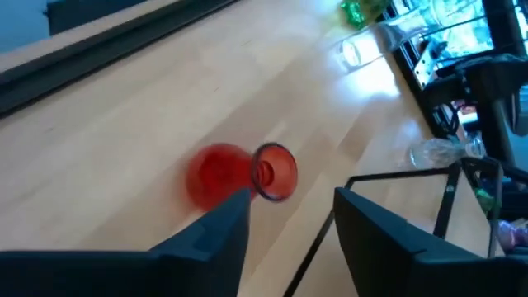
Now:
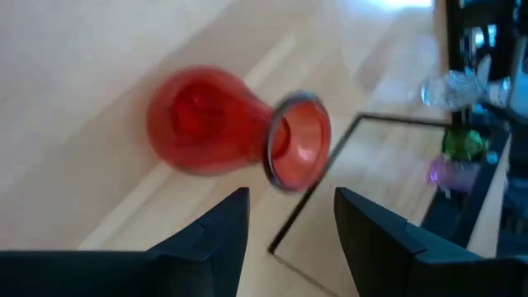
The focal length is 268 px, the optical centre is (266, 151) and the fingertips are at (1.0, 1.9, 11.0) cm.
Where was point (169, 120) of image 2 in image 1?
[199, 178]
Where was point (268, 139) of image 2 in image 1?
[253, 172]
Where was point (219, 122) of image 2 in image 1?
[227, 174]
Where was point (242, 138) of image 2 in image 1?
[241, 179]
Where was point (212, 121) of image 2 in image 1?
[223, 174]
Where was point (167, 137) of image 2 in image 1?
[199, 189]
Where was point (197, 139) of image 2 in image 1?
[216, 186]
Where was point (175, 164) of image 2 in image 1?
[203, 206]
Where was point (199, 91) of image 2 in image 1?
[214, 158]
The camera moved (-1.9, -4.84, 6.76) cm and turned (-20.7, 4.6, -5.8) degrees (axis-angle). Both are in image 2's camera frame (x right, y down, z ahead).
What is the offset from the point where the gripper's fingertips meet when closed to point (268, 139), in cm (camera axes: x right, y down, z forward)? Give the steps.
Match in image 1: (253, 172)
Lens distortion: small
Without the rotation = (253, 172) rotated by (20.7, -4.6, 5.8) degrees = (233, 70)
Shift in y = 70 - 139 = -69 px
Pixels from centre = 70 - 151 = -81 px
Depth = (focal length · move down - pixels from centre · move ahead) / shift = (268 · (-4.84) - (-81) · 6.76) / (-69) = (-1297.12 - (-547.56)) / (-69) = -749.56 / (-69) = 10.9 cm
Right of the camera = (x - centre x) · depth / focal length = (268 - 266) · 10.9 / 268 = 0.1 cm
Down from the camera = (y - centre y) · depth / focal length = (139 - 151) · 10.9 / 268 = -0.5 cm
Offset = (right, down, depth) - fingertips = (0.1, -0.5, 10.9) - (1.0, 1.9, 11.0) = (-0.9, -2.4, -0.1) cm
Is that point where the fingertips would close? no
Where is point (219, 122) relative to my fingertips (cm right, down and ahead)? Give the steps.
Match in image 1: (227, 174)
Lens distortion: small
Without the rotation = (227, 174) rotated by (20.7, -4.6, 5.8) degrees = (205, 69)
Shift in y = 69 - 122 = -53 px
Pixels from centre = 69 - 151 = -82 px
Depth = (focal length · move down - pixels from centre · move ahead) / shift = (268 · (-4.84) - (-82) · 6.76) / (-53) = (-1297.12 - (-554.32)) / (-53) = -742.8 / (-53) = 14.0 cm
Right of the camera = (x - centre x) · depth / focal length = (219 - 266) · 14.0 / 268 = -2.5 cm
Down from the camera = (y - centre y) · depth / focal length = (122 - 151) · 14.0 / 268 = -1.5 cm
Offset = (right, down, depth) - fingertips = (-2.5, -1.5, 14.0) - (1.0, 1.9, 11.0) = (-3.5, -3.4, 3.0) cm
Is that point where the fingertips would close? no
